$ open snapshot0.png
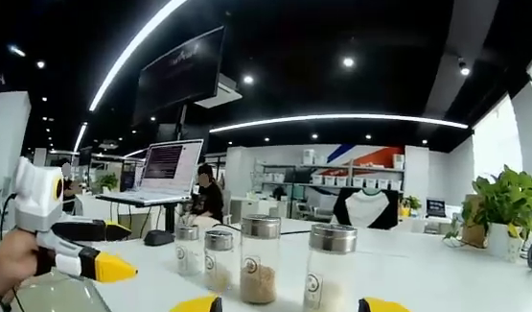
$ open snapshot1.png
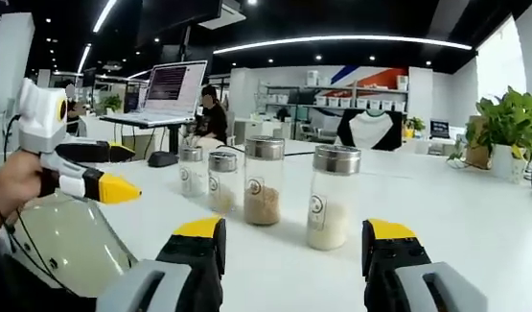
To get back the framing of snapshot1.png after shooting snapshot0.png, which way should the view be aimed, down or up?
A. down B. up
A
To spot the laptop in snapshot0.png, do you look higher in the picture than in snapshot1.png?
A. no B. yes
A
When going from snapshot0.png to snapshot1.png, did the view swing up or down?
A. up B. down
B
